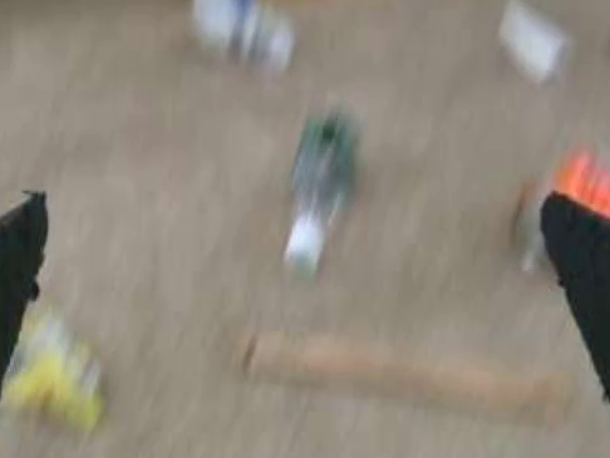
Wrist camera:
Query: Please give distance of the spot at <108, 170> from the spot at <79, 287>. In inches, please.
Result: 6 inches
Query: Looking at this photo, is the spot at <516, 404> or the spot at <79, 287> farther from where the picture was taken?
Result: the spot at <79, 287>
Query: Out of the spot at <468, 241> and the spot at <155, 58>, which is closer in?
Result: the spot at <468, 241>
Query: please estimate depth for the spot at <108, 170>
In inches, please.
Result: 27 inches
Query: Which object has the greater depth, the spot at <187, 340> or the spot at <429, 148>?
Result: the spot at <429, 148>
